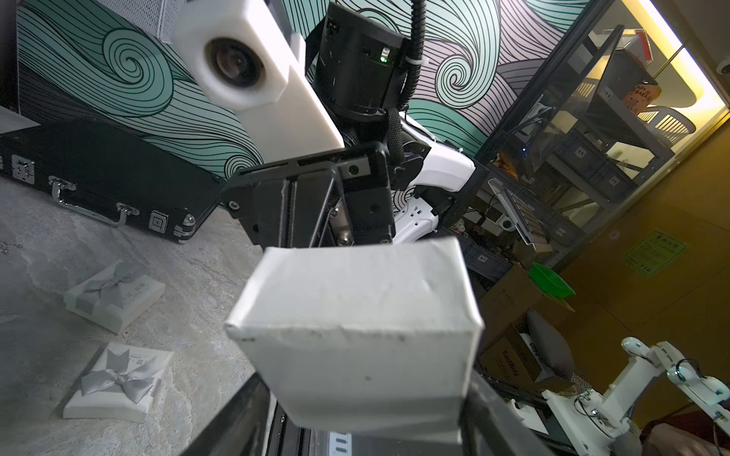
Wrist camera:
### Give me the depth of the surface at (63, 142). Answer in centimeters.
45 centimeters or so.

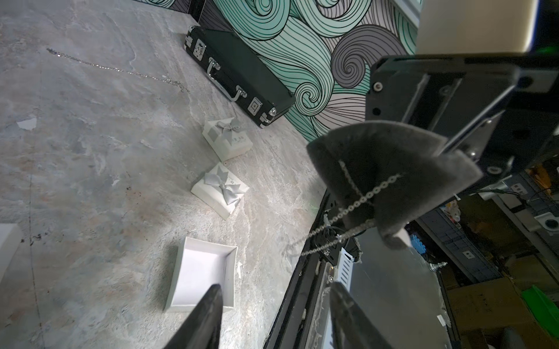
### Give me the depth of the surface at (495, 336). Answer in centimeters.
139 centimeters or so.

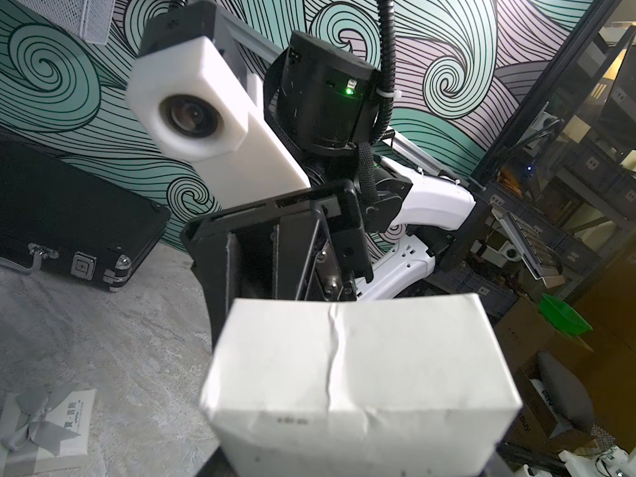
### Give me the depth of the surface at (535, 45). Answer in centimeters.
58 centimeters or so.

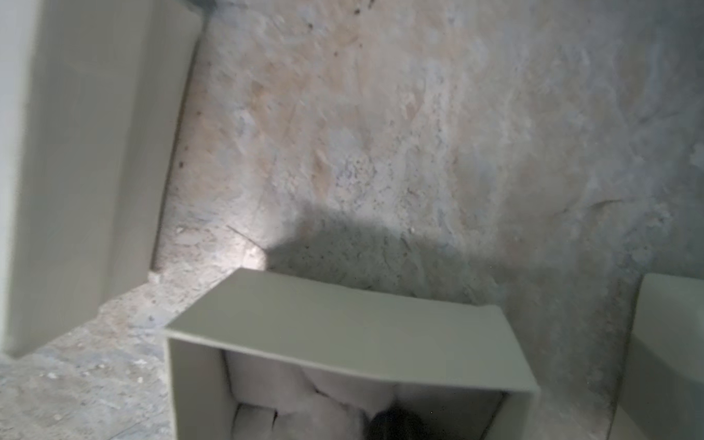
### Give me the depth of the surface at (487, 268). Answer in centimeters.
9 centimeters or so.

